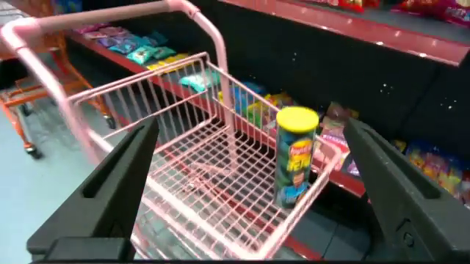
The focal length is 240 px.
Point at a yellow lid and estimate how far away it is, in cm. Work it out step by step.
Location: (297, 119)
Opposite edges: (276, 119), (319, 119)
Size in the image = 319 − 276 = 43 px
Actual size ≈ 7.1 cm
Depth = focal length × actual size / size in the image = 240 × 7.1 / 43 = 39.6 cm
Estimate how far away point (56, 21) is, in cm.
45.5
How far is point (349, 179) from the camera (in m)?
0.72
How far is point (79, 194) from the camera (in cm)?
7.9
